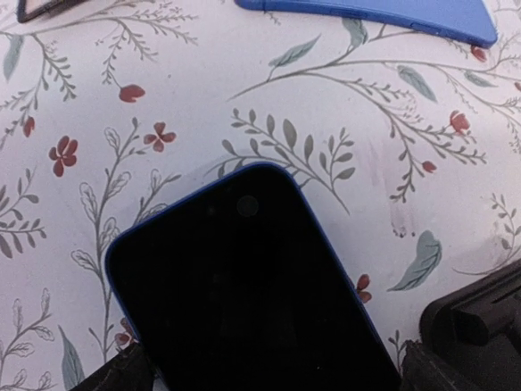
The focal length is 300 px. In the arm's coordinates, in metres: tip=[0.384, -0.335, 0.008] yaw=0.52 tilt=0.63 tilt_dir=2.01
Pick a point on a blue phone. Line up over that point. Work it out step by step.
Blue phone: pixel (459, 20)
Where the gripper would land: (276, 363)
Gap right in the picture ≈ 0.098 m
Gap up in the picture ≈ 0.156 m
Picture right, in the arm's axes = (cos(yaw), sin(yaw)) = (cos(0.52), sin(0.52)) = (0.868, 0.497)
Picture up, in the arm's axes = (-sin(yaw), cos(yaw)) = (-0.497, 0.868)
Move = gap right · picture right + gap up · picture up = 0.098 · (0.868, 0.497) + 0.156 · (-0.497, 0.868) = (0.008, 0.184) m
Goal = tip + move = (0.384, -0.335) + (0.008, 0.184) = (0.392, -0.151) m
Length of the move = √(0.008² + 0.184²) = 0.184 m
Lined up before moving (within 0.02 m)? 0.184 ≥ 0.02, so no
